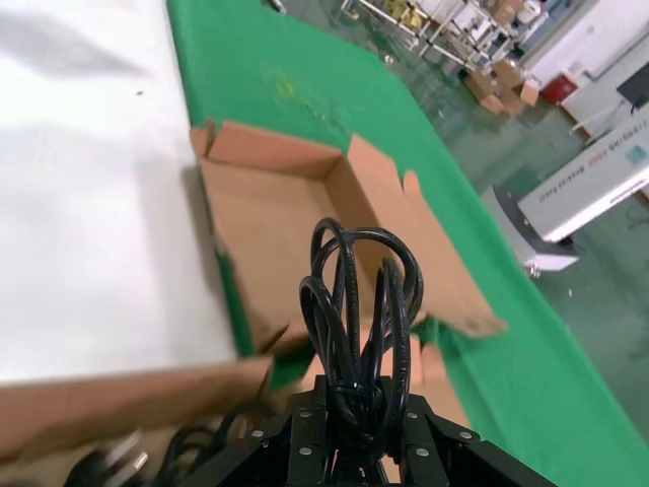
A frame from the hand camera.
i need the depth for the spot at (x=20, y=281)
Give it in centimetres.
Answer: Approximately 28.7 cm.
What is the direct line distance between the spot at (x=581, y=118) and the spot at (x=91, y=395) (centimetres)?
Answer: Approximately 746.6 cm.
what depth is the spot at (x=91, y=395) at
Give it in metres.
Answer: Approximately 0.222 m.
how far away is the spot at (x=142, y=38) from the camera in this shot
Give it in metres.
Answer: Approximately 0.540 m.
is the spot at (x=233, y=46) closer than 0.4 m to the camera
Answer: No.
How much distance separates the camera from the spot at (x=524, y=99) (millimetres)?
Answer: Approximately 4810 mm.
